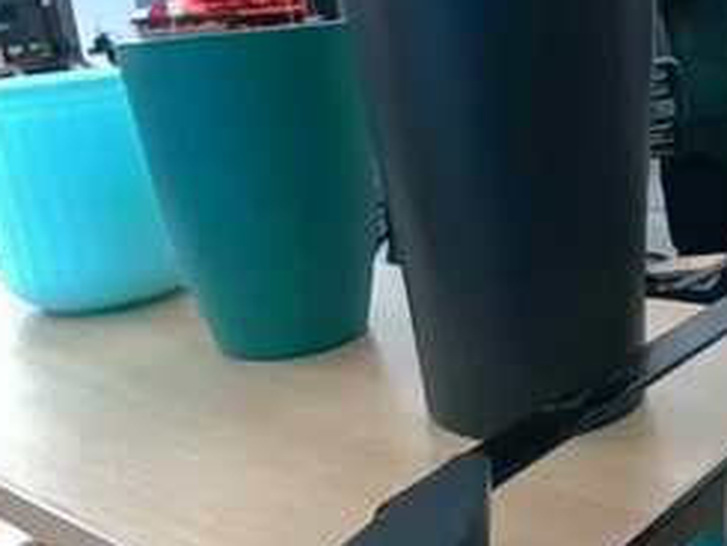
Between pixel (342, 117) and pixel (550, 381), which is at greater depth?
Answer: Pixel (342, 117).
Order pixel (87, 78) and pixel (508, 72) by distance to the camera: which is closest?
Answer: Pixel (508, 72) sits closer.
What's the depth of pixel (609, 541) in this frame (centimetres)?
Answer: Depth: 18.1 centimeters.
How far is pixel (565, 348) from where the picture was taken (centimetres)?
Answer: It's 22.4 centimeters away.
